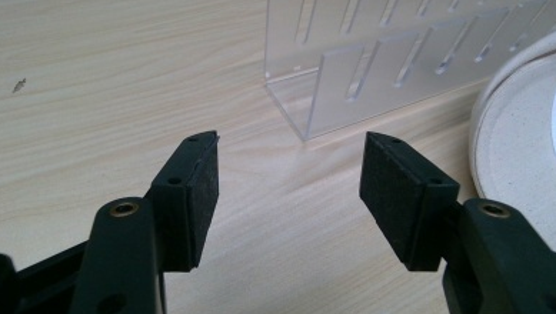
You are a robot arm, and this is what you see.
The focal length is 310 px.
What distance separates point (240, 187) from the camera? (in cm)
18.3 cm
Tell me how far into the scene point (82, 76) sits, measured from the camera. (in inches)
9.1 in
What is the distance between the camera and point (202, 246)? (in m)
0.087 m
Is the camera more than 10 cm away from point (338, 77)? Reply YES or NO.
YES
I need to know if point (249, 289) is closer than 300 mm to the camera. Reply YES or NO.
YES
